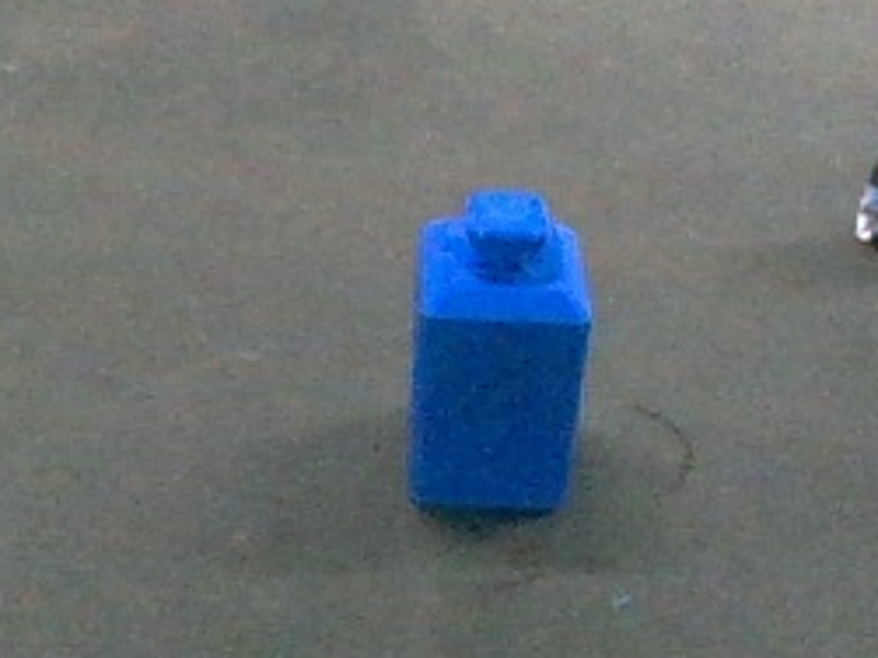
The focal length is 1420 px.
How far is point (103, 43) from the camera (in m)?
0.70
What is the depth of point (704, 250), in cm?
53.2
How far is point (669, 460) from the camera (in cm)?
43.1
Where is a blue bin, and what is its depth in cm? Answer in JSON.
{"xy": [501, 306], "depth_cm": 37.9}
